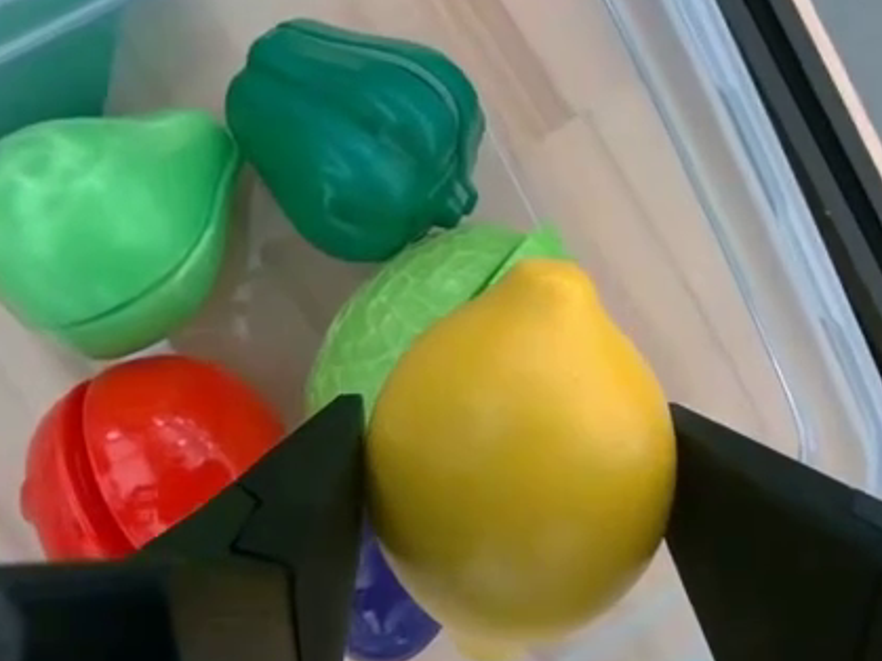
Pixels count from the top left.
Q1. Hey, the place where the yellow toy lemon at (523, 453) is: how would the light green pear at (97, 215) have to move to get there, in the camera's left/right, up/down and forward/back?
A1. 2.9 inches to the right, 1.4 inches down, 1.7 inches back

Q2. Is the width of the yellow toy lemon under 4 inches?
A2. Yes

